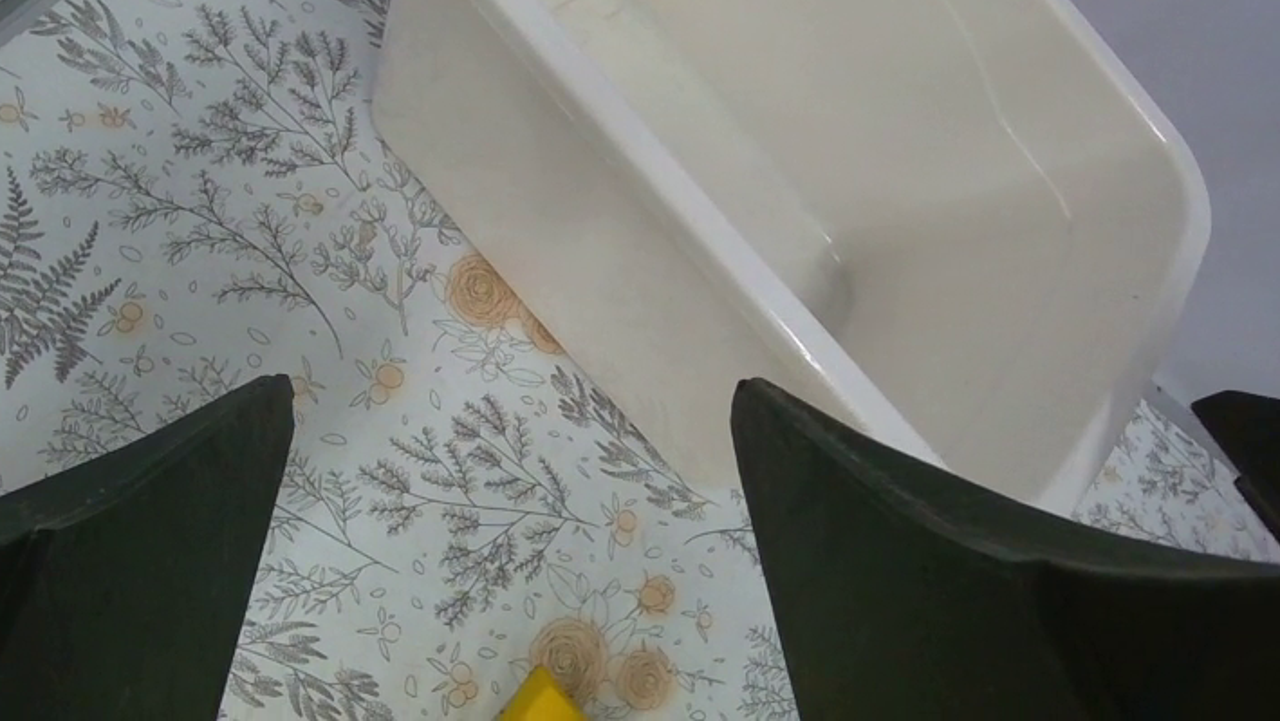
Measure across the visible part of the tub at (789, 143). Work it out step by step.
True size ≈ 35.4 cm
Edge pixels: (406, 161), (1204, 191)
Size in pixels = √((1204 - 406)² + (191 - 161)²) = 799 px
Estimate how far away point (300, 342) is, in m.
0.360
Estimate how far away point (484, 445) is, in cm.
37.6
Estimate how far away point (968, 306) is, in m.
0.385
